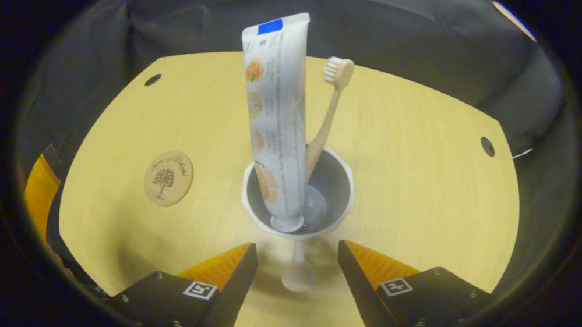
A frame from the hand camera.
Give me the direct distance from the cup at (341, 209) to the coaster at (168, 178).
About 23.8 centimeters.
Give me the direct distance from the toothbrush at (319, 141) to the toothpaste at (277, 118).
About 4.5 centimeters.
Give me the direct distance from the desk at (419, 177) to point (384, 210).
About 8.5 centimeters.
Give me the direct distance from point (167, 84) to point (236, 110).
About 24.4 centimeters.
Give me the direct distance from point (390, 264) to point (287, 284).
About 6.7 centimeters.
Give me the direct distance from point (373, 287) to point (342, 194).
About 8.2 centimeters.
